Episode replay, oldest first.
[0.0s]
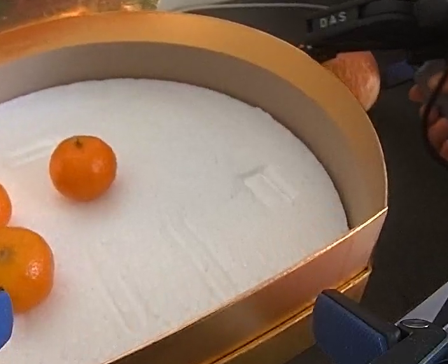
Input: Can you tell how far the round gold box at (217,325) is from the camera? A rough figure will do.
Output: ~7in
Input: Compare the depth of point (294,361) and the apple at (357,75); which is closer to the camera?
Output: point (294,361)
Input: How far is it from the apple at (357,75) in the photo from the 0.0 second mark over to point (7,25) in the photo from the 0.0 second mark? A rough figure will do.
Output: ~12in
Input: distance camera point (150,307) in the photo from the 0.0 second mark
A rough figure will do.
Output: ~10in
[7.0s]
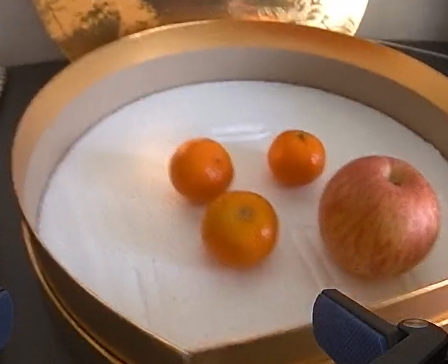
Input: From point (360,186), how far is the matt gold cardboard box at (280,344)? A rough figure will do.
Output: ~4in
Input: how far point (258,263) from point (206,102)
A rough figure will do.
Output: ~7in
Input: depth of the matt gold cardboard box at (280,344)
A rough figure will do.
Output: ~7in
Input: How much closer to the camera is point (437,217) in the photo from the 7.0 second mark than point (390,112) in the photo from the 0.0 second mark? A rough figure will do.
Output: 6in
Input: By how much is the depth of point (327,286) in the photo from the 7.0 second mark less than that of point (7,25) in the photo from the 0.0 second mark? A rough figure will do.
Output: 3in
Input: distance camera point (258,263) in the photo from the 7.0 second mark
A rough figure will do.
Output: ~12in
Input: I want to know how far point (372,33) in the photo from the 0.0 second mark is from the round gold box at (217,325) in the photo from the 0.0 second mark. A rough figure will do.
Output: ~8in
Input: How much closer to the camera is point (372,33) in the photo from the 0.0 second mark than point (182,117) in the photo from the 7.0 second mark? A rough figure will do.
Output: 6in
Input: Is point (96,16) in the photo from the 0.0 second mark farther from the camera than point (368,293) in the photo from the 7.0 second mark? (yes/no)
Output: yes
